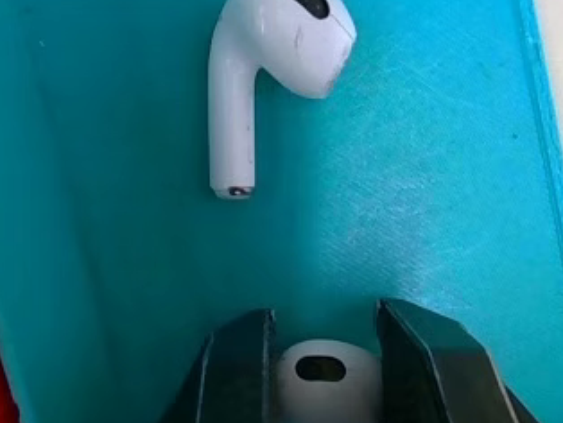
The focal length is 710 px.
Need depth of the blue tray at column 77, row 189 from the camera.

roughly 0.096 meters

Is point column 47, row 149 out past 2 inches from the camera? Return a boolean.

true

